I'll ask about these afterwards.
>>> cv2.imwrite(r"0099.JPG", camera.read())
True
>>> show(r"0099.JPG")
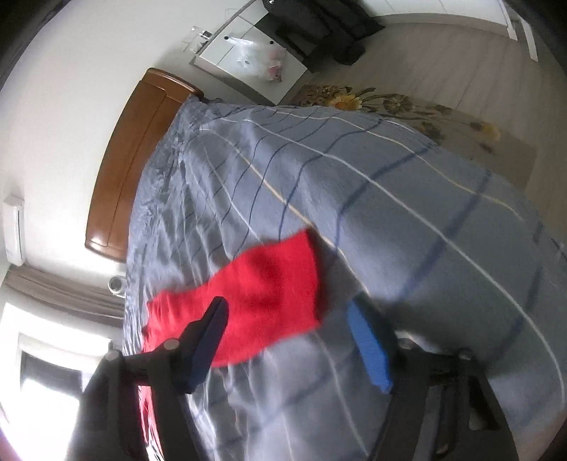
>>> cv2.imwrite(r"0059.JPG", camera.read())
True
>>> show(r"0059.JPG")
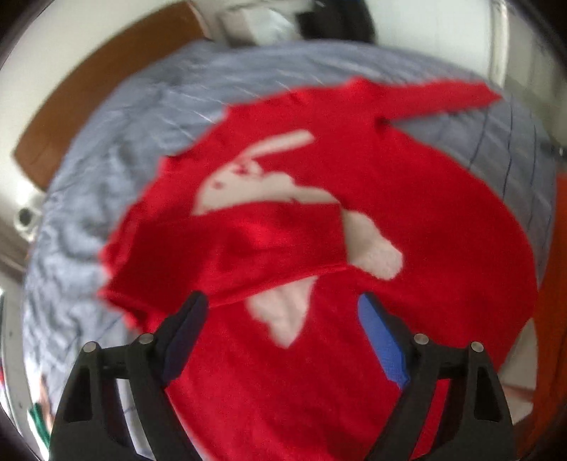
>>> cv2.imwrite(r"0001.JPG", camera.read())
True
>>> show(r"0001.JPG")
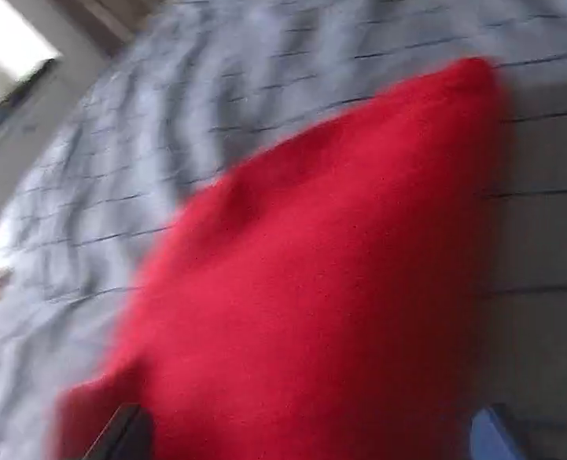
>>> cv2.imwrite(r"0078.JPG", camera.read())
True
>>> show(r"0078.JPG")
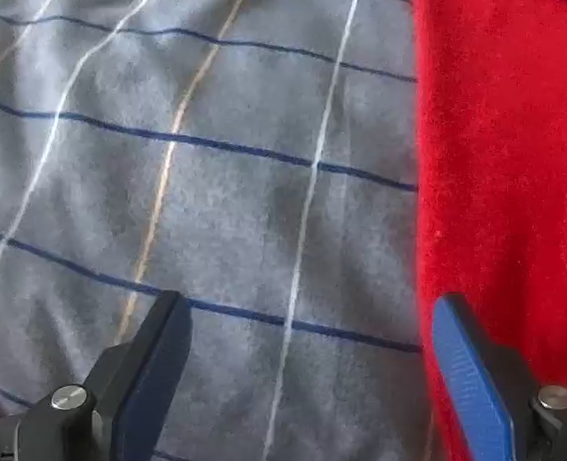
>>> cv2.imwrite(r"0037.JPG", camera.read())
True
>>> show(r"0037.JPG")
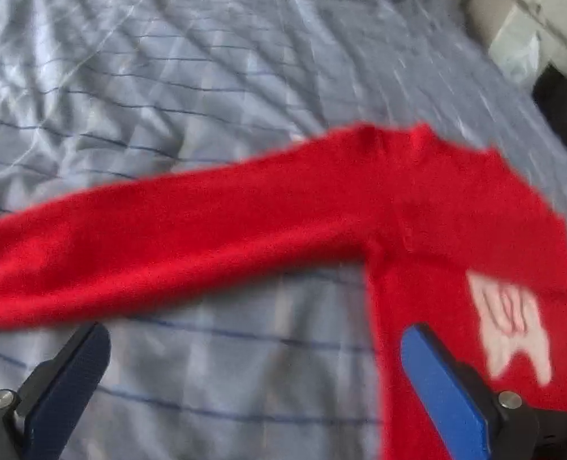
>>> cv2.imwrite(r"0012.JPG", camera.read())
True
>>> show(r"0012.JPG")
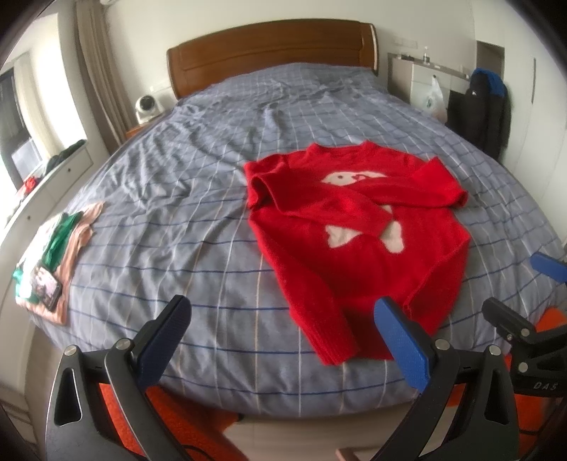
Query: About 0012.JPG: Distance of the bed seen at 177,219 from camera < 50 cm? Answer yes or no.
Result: yes
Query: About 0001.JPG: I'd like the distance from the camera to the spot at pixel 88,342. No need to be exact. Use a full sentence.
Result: The spot at pixel 88,342 lies at roughly 31 cm from the camera.
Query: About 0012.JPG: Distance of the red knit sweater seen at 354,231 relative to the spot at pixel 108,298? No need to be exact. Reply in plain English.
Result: Straight-line distance, the spot at pixel 108,298 to the red knit sweater seen at 354,231: 38 cm.
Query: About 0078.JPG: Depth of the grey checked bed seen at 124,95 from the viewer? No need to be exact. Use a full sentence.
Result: The estimated depth of the grey checked bed seen at 124,95 from the camera is 16 cm.
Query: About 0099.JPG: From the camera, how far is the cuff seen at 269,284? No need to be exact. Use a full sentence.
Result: The camera sees the cuff seen at 269,284 at a depth of 15 cm.
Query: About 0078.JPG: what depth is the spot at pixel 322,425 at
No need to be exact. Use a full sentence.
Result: From where the picture was taken, the spot at pixel 322,425 is about 13 cm away.
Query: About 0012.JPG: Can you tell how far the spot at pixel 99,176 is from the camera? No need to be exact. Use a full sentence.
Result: Relative to the camera, the spot at pixel 99,176 sits at a depth of 63 cm.
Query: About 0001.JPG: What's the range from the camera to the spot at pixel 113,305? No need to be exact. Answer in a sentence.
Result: The distance between the camera and the spot at pixel 113,305 comes out to 31 cm.
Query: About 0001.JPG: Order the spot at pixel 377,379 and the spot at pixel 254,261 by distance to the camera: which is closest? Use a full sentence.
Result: Between the spot at pixel 377,379 and the spot at pixel 254,261, the one more in the foreground is the spot at pixel 377,379.
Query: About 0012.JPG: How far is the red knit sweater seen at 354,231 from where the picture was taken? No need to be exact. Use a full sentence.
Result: Relative to the camera, the red knit sweater seen at 354,231 sits at a depth of 29 cm.
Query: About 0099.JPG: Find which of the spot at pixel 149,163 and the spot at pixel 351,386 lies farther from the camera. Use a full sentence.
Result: Seen from the camera, of the spot at pixel 149,163 and the spot at pixel 351,386 the further one is the spot at pixel 149,163.
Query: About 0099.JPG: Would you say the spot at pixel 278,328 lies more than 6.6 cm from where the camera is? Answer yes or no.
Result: yes
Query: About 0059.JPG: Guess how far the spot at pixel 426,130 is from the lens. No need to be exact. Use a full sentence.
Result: The estimated depth of the spot at pixel 426,130 from the camera is 20 cm.
